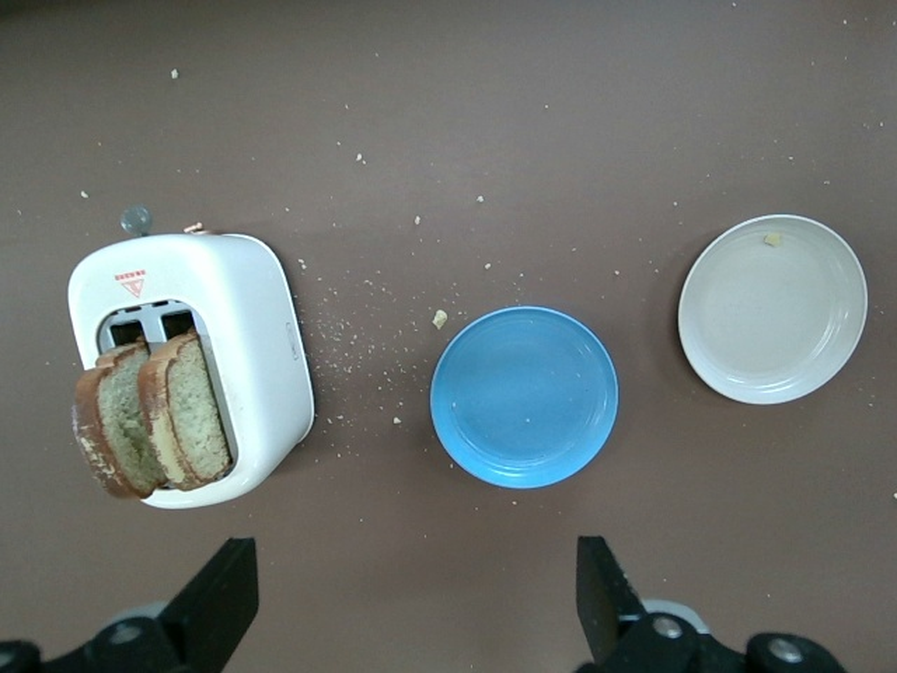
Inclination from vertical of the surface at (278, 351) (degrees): 0
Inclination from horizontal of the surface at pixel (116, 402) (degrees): 88
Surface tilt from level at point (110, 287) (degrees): 3
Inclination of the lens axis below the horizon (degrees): 81
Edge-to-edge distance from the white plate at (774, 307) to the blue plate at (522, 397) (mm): 76
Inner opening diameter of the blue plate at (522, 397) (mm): 186
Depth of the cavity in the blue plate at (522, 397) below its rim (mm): 17
